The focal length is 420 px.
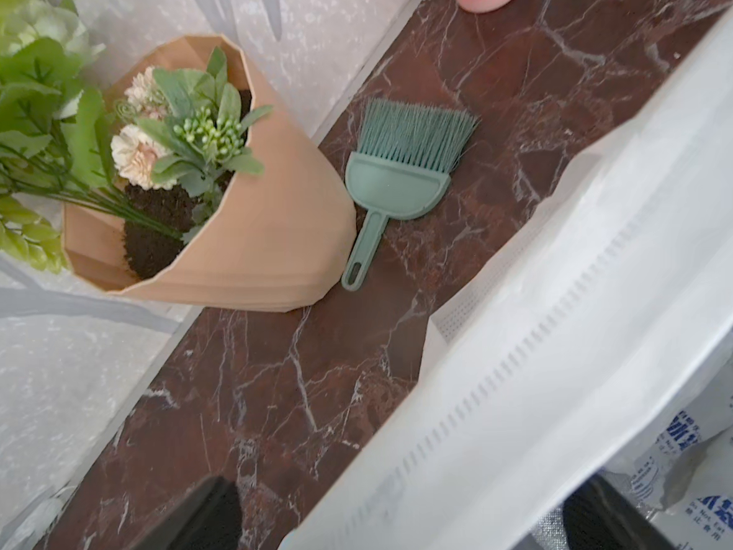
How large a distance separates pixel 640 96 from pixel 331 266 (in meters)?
0.308

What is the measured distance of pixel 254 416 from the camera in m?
0.444

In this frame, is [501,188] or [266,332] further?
[266,332]

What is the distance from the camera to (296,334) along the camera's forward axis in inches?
17.47

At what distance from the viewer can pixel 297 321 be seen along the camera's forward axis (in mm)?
447

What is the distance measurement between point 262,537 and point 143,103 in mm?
359

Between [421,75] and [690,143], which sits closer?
[690,143]

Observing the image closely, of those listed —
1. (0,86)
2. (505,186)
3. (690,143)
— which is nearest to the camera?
(690,143)

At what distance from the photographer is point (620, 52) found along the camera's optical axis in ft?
1.155

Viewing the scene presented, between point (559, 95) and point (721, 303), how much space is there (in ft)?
1.195

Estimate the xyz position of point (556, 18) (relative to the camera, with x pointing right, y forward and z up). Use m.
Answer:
(0.189, 0.390, 0.238)

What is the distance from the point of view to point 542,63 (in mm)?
386

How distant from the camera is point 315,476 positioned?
39.3 centimetres

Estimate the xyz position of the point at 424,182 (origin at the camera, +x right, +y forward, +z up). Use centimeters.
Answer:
(5.9, 40.8, 8.6)

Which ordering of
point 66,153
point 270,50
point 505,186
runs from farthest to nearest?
point 270,50 → point 505,186 → point 66,153

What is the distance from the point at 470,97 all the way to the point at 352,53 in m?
0.176

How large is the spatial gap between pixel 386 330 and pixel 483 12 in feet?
1.096

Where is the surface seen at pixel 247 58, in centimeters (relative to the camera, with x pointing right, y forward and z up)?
(-8.3, 30.0, 14.5)

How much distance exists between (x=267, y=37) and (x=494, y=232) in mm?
301

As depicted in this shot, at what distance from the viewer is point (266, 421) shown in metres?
0.435

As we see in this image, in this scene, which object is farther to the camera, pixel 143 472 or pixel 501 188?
pixel 143 472

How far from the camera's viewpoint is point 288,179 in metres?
0.309

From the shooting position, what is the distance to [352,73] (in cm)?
52.0
